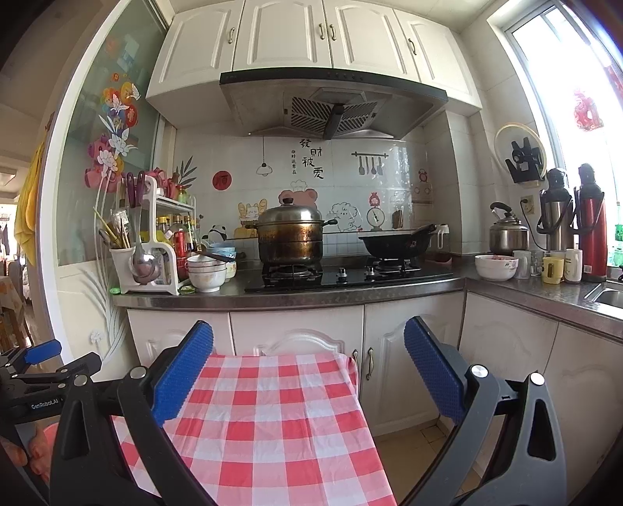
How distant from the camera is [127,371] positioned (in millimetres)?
655

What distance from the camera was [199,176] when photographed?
1129 mm

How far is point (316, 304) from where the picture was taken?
0.669m

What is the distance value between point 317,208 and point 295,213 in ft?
1.267

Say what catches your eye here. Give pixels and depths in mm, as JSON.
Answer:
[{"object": "dark counter", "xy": [350, 293], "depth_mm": 677}]

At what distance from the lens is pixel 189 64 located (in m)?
0.697

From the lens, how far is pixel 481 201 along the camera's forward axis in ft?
3.258

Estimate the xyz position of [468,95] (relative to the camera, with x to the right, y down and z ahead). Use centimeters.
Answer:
(82.1, -80.9, 81.0)

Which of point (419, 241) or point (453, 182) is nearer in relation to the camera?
point (419, 241)

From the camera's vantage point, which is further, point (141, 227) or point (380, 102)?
point (380, 102)

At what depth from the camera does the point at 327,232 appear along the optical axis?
120.8 centimetres

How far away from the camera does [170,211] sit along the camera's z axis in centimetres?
81.6

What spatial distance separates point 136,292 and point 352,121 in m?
1.166

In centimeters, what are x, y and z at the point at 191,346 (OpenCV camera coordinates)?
(-5.4, 4.3, 9.5)

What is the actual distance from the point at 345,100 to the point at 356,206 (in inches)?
22.17

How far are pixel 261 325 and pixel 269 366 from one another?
0.125 meters

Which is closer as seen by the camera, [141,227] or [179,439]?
[179,439]

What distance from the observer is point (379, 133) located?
1.160 meters
